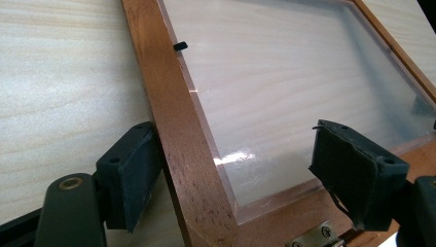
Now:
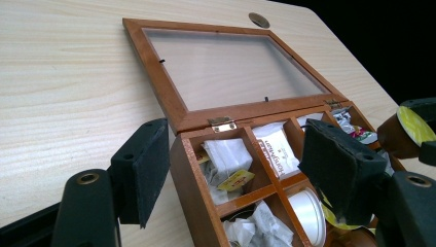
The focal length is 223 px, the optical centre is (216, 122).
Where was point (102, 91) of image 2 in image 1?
[35, 104]
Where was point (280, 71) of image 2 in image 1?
[361, 68]
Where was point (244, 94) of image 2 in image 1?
[313, 112]
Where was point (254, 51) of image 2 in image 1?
[327, 28]
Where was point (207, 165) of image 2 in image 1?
out of view
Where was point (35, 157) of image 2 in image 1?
out of view
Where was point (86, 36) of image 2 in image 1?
out of view
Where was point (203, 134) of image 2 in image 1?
out of view
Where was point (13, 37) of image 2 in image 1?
out of view
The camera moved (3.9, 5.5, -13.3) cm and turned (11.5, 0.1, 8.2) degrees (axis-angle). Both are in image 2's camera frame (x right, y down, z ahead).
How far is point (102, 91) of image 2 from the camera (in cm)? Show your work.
In image 1: (35, 104)
Lens distortion: small
Corrected for the turn = (35, 104) rotated by (-11.5, -0.1, -8.2) degrees = (34, 175)
Shift in y = 175 − 91 = 84 px
Pixels from centre = 175 − 122 = 53 px
Depth = (focal length × move down − pixels from centre × move ahead) ÷ shift = (223 × 5.5 − 53 × (-13.3)) ÷ 84 = (1226.5 − (-704.9)) ÷ 84 = 1931.4 ÷ 84 = 23.0 cm
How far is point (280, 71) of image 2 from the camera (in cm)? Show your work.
In image 1: (361, 68)
Lens distortion: small
Corrected for the turn = (361, 68) rotated by (-11.5, -0.1, -8.2) degrees = (350, 95)
Shift in x = 350 − 280 = 70 px
Pixels from centre = 350 − 216 = 134 px
Depth = (focal length × move right − pixels from centre × move ahead) ÷ shift = (223 × 3.9 − 134 × (-13.3)) ÷ 70 = (869.7 − (-1782.2)) ÷ 70 = 2651.9 ÷ 70 = 37.9 cm
